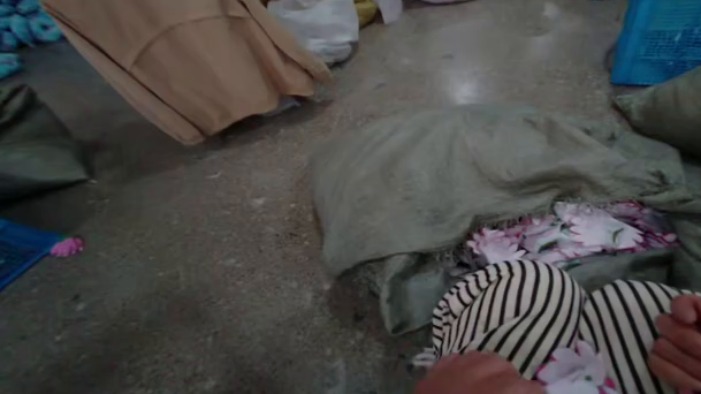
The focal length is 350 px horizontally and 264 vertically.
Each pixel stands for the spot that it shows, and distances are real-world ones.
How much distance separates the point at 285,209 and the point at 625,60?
1236 mm

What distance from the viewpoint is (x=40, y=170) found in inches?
58.03

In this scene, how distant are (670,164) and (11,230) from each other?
1.854 meters

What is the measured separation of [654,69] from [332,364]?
1422mm

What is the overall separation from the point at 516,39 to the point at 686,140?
3.492 ft

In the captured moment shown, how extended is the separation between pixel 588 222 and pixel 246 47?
114.3 cm

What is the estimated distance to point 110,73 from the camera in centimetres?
113.1

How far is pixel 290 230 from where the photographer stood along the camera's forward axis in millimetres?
1055

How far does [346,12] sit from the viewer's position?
59.00 inches

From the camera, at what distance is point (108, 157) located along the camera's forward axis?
63.31 inches

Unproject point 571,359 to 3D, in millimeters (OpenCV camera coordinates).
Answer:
(189, 187, 284)

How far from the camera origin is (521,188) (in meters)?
0.659

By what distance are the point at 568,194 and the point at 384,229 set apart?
379 millimetres

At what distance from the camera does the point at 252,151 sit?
1.367m

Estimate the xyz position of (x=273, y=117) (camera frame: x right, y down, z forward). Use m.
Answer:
(-0.303, -0.439, 1.544)

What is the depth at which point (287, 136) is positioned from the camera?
136.7 centimetres

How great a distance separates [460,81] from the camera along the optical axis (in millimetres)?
1280

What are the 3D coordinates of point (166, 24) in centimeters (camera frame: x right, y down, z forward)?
(-47.3, -60.8, 102.6)
